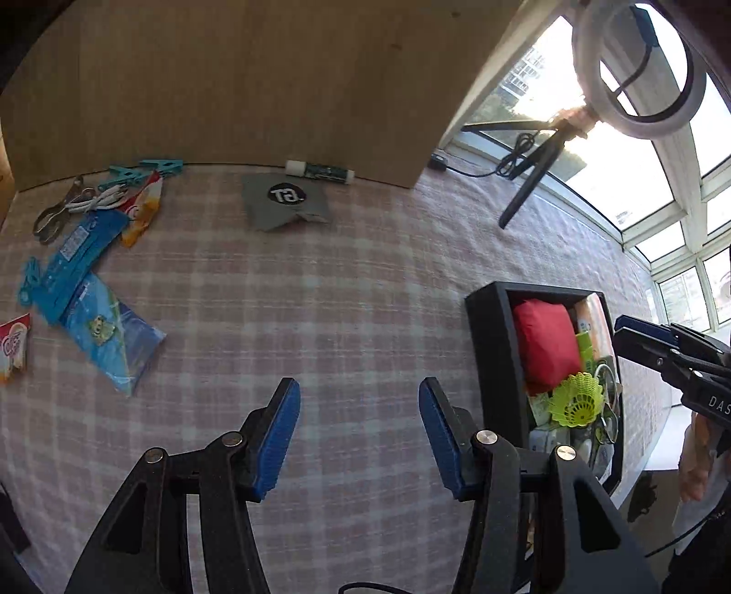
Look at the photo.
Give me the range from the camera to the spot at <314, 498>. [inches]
It's about 6.7 inches away.
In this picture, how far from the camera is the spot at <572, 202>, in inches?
The camera is 19.8 inches from the spot at <572, 202>.
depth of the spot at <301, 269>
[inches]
That's 8.8 inches.
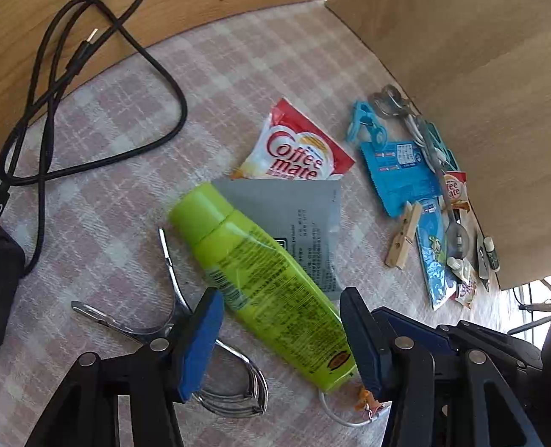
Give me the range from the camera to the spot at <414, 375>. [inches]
It's about 2.2 inches away.
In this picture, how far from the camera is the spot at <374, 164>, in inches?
The camera is 7.7 inches from the spot at <374, 164>.
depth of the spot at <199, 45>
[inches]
That's 5.9 inches.
